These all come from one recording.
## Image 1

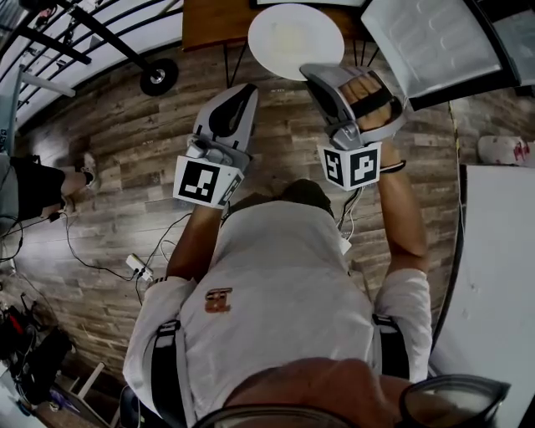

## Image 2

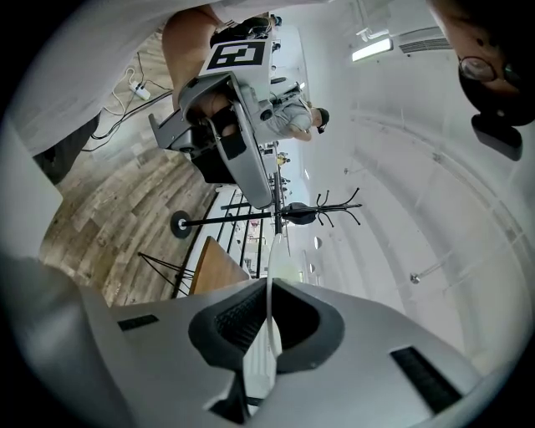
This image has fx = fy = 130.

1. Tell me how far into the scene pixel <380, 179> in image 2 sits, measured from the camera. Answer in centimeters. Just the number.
268.7
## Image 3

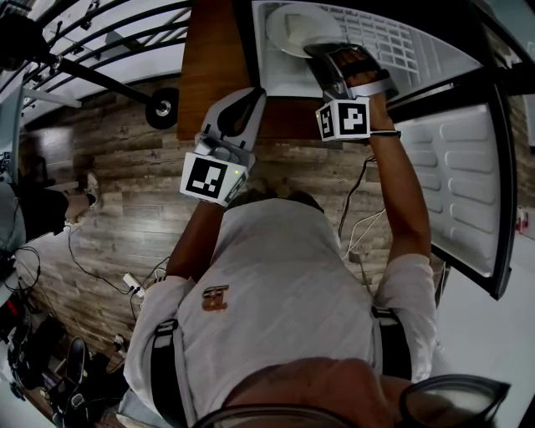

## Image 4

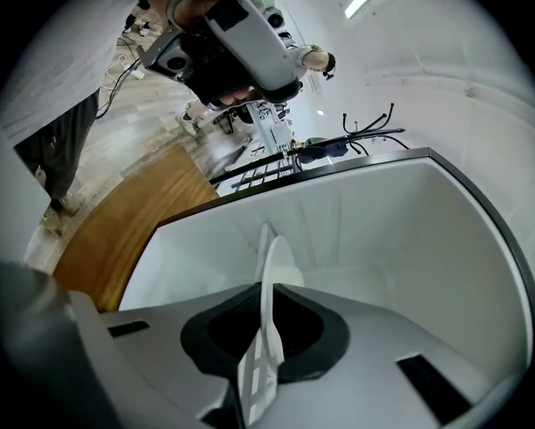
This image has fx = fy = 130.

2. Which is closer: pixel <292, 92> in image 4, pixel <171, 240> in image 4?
pixel <292, 92> in image 4
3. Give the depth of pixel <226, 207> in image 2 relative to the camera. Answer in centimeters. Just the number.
215.2
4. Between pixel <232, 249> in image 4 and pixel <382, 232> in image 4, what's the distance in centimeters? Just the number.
22.7
